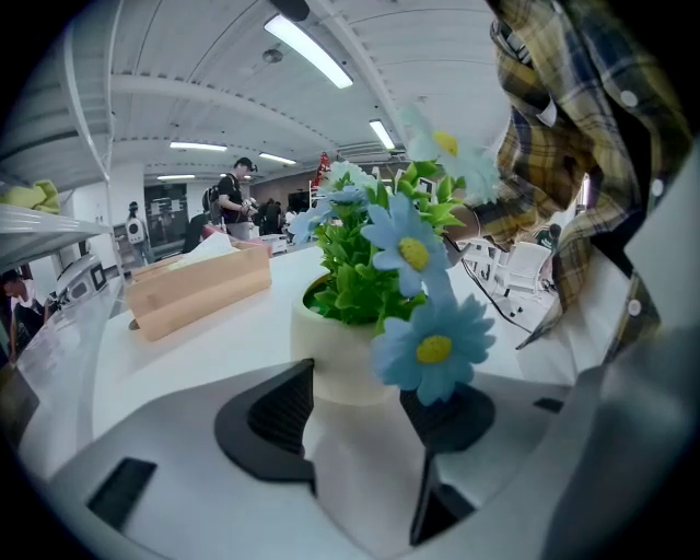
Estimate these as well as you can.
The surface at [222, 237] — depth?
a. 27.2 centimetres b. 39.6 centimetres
a
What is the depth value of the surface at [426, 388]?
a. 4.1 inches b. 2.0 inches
b
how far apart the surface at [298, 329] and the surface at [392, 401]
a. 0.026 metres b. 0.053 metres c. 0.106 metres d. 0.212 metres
c
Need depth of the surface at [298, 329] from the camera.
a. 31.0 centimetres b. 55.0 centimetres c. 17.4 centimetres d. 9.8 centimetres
d
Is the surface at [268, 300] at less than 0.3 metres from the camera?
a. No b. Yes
b
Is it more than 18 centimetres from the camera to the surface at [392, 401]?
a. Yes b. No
b
